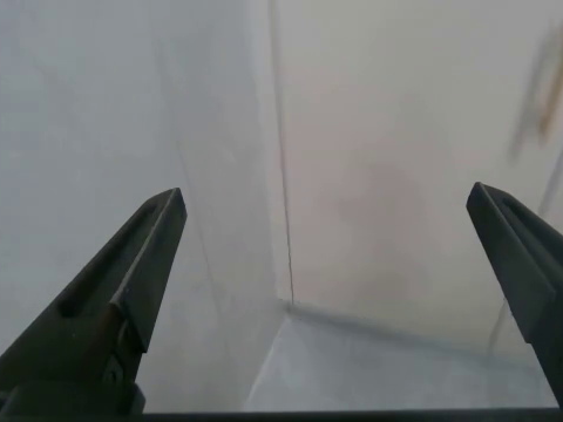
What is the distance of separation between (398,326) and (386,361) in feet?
0.406

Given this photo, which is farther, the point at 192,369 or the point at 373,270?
the point at 373,270

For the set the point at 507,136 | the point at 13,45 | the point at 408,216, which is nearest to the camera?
the point at 13,45

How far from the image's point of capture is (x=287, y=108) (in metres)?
0.550

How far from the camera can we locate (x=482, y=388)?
72.9 centimetres

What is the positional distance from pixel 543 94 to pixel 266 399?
684mm

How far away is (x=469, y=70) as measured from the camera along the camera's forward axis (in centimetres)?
44.5

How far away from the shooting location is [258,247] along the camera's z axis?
2.070ft

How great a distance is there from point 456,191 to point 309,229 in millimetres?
243

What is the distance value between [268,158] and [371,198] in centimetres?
17.1

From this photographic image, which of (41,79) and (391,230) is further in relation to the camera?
(391,230)

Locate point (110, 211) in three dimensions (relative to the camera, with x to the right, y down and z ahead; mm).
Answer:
(-151, 1, 347)

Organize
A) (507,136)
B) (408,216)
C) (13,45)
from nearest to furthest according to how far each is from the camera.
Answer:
(13,45), (507,136), (408,216)

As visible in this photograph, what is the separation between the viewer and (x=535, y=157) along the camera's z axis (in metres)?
0.474

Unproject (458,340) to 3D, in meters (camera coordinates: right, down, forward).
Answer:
(0.326, 0.240, 0.685)

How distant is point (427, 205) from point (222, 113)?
32.3 cm

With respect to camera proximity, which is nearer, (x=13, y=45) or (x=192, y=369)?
(x=13, y=45)

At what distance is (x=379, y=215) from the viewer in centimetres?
59.6

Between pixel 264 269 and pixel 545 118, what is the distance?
0.468 meters

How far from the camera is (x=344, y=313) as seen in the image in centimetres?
74.0

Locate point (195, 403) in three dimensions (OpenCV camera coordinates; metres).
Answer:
(-0.119, 0.268, 0.531)

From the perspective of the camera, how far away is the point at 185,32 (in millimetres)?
391

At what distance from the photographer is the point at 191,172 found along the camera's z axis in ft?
1.423
